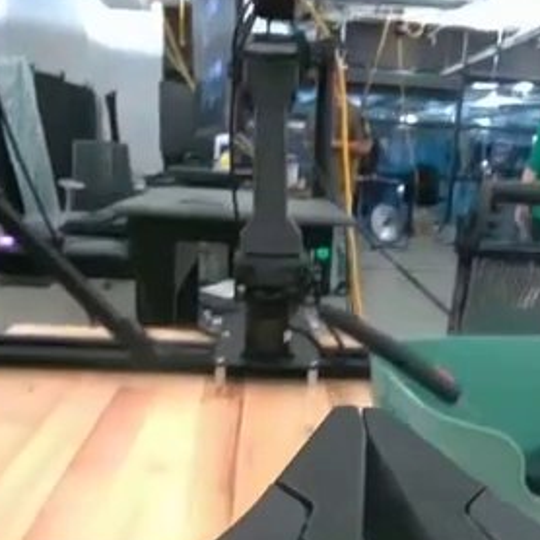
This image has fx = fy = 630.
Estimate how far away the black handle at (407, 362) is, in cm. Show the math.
True size ~ 11.8 cm
Edge pixels: (323, 306), (458, 396)
Size in the image = sqrt((458 - 323)**2 + (396 - 306)**2) = 162 px
Depth = focal length * true size / size in the image = 630 * 11.8 / 162 = 45.9 cm
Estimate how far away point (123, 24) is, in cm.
550.2
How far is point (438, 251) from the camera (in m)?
6.020
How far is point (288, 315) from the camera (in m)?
0.749
